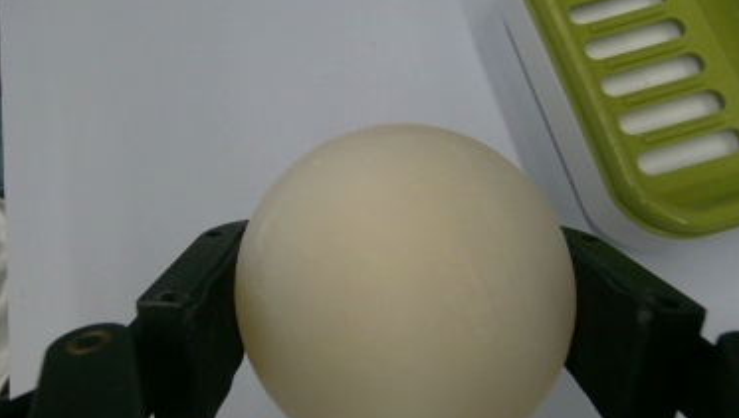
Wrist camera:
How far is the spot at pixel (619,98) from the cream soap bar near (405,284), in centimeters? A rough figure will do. 15 centimeters.
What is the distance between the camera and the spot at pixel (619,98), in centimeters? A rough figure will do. 17 centimeters.
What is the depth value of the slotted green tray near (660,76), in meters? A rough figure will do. 0.18 meters.
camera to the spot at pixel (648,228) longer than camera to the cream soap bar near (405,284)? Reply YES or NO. YES.
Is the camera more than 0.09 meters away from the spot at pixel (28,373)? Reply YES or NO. YES.
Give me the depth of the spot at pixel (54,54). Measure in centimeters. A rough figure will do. 20 centimeters.
